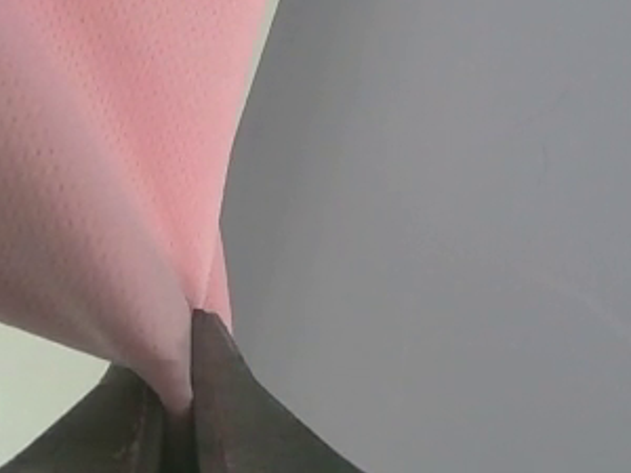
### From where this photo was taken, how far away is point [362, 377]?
17.0 in

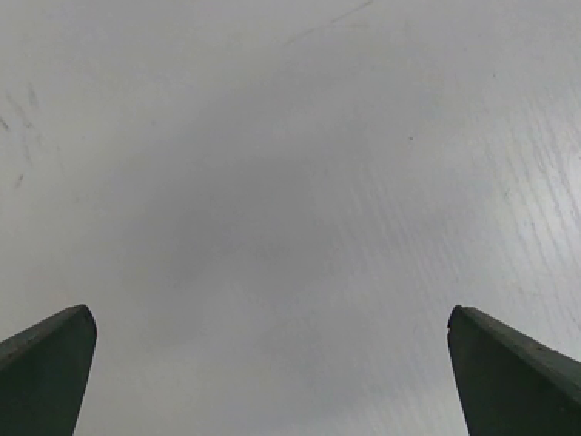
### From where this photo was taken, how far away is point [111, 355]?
11.0 in

